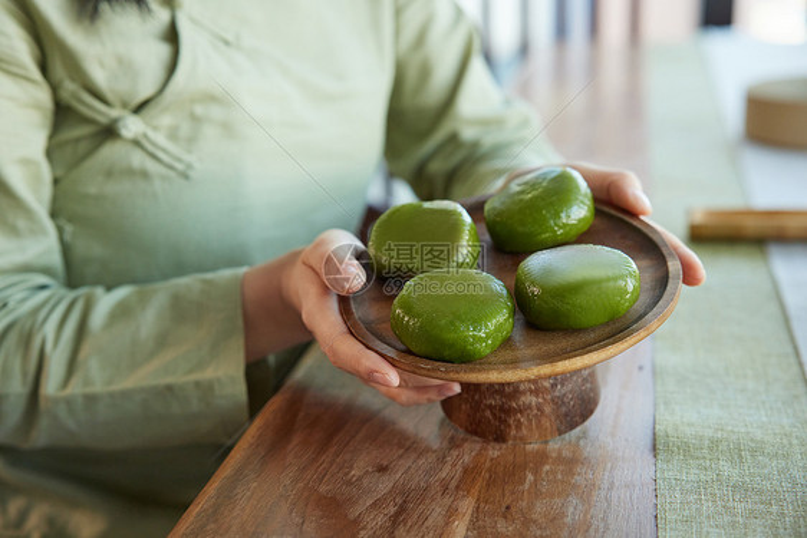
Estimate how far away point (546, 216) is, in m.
0.691
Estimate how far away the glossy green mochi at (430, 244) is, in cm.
66.8
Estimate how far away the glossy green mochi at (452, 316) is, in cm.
56.6
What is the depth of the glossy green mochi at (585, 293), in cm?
57.6
